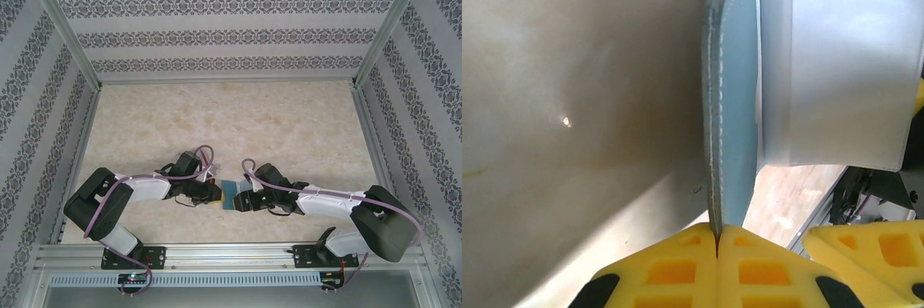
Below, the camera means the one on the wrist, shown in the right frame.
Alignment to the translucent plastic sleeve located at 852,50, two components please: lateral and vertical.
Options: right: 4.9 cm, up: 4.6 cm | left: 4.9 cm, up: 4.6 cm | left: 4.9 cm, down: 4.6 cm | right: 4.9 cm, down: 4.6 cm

right: 4.9 cm, up: 4.6 cm

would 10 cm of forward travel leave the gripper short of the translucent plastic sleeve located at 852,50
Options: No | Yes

No

